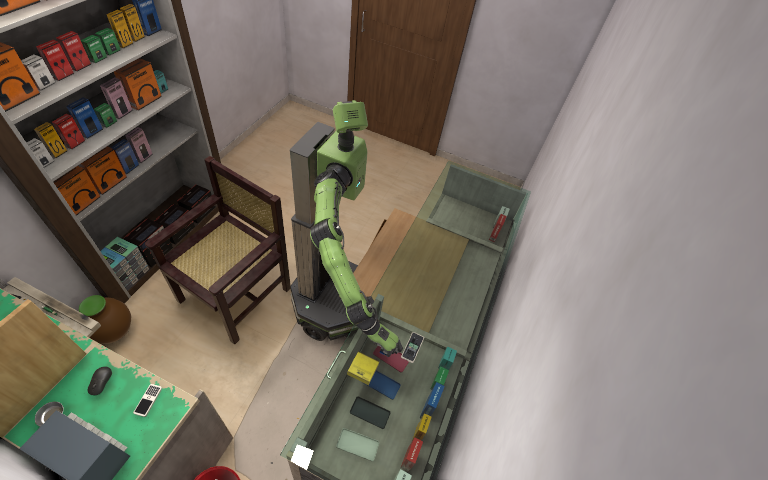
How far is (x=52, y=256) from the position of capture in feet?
7.184

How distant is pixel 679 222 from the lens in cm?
55.5

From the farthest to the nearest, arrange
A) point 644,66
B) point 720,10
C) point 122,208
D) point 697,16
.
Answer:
point 122,208, point 644,66, point 697,16, point 720,10

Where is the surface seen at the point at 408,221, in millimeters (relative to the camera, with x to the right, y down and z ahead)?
(140, -106, 2390)

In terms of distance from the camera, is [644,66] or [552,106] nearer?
[644,66]

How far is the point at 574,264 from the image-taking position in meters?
0.978

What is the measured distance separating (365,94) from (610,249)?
342.7cm

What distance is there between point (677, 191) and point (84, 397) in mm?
1987

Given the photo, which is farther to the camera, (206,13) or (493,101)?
(493,101)

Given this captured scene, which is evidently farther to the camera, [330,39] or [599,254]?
[330,39]

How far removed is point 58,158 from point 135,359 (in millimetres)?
1207

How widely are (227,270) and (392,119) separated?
2.215 meters

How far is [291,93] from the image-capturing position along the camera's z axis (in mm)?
4275

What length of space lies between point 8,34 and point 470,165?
325.0 cm

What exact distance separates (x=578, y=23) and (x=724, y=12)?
8.025 feet

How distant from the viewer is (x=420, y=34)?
3265 mm

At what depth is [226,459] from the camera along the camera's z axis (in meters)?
2.222

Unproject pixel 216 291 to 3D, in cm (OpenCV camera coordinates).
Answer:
(-86.0, 26.5, 214.8)

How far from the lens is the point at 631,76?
1230mm

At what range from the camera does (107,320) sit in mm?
2402

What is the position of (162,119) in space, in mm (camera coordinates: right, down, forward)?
(-1485, -808, 2804)

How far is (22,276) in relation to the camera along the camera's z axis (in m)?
2.081

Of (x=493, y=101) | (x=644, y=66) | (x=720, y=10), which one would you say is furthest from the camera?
(x=493, y=101)
